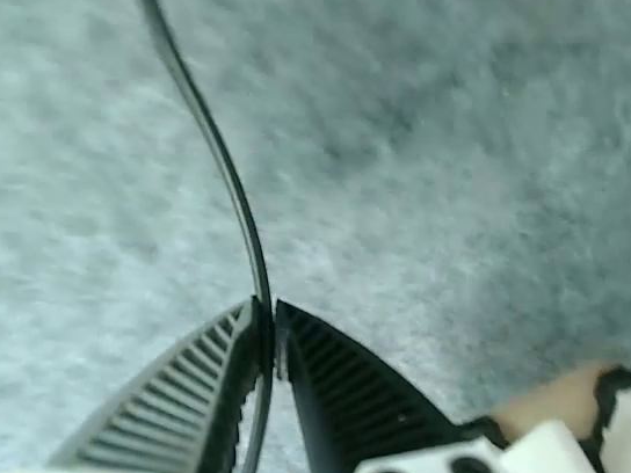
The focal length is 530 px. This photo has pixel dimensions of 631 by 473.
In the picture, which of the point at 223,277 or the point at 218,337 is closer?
the point at 218,337

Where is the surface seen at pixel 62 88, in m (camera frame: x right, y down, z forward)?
(-0.071, -0.042, 0.148)

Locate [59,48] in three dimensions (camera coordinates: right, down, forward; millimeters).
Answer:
(-70, -51, 143)

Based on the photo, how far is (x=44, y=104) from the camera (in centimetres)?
15.0

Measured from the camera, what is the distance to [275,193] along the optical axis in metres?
0.16

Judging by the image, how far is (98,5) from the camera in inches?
5.43

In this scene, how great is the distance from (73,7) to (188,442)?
4.58 inches

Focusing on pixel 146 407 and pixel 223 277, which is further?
pixel 223 277

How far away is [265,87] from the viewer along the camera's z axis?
5.72 inches

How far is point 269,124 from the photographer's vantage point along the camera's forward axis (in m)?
0.15

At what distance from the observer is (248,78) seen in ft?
0.47

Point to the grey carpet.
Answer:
(474, 123)

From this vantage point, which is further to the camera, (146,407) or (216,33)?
(216,33)

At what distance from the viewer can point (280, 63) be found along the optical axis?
142 millimetres

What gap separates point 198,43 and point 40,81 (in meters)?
0.05

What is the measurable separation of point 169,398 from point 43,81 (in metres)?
0.10

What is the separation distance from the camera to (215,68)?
0.14 metres

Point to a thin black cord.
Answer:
(227, 168)
